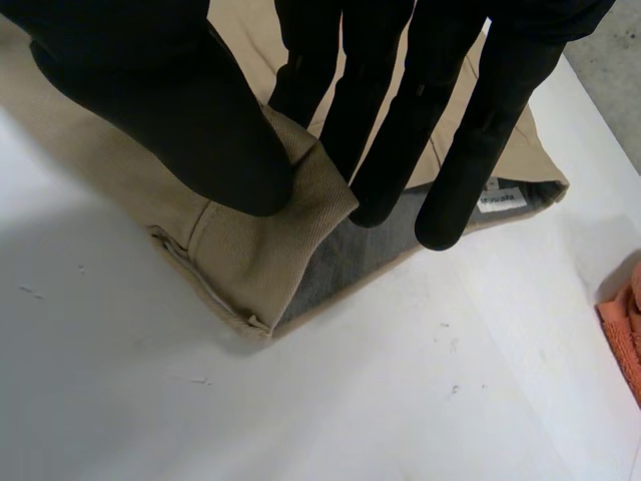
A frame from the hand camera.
Query: How far off is the point at (129, 363) from whoever took this picture in millimeters? No need to be exact. Reply in plain English.
Result: Seen from the camera, the point at (129, 363) lies at a depth of 131 millimeters.
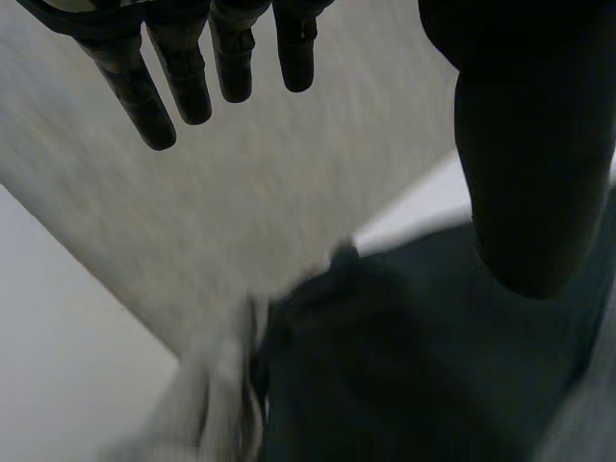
Query: How far off is the point at (108, 182) from whoever took this picture in millimeters? No need to be exact. Reply in plain English.
Result: Seen from the camera, the point at (108, 182) lies at a depth of 502 millimeters.
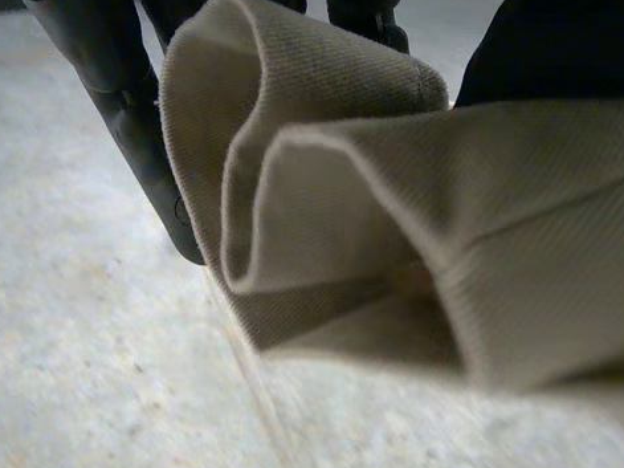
Query: How far off is the point at (182, 322) from whoever took this picture in millimeters? No need to be exact. Reply in plain English.
Result: Seen from the camera, the point at (182, 322) lies at a depth of 792 millimeters.
